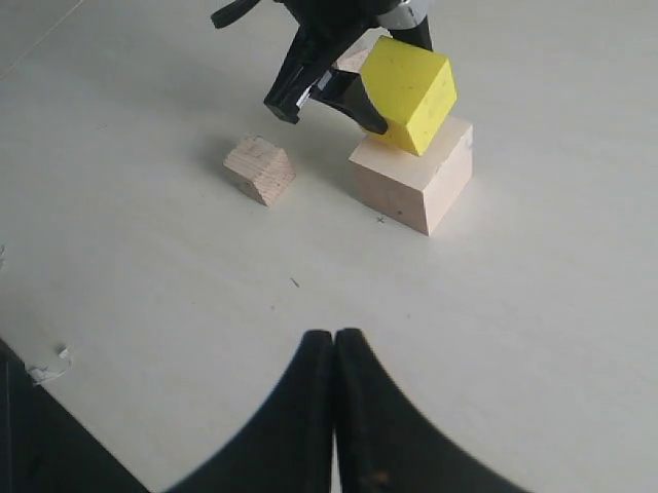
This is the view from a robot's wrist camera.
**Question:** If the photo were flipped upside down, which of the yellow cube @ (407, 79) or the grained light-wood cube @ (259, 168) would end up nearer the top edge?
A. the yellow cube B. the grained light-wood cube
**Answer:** B.

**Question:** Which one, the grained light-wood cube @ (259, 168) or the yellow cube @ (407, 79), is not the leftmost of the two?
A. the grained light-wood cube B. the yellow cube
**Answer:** B.

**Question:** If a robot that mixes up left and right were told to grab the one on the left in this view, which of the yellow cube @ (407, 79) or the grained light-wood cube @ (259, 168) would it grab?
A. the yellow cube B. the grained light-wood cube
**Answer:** A.

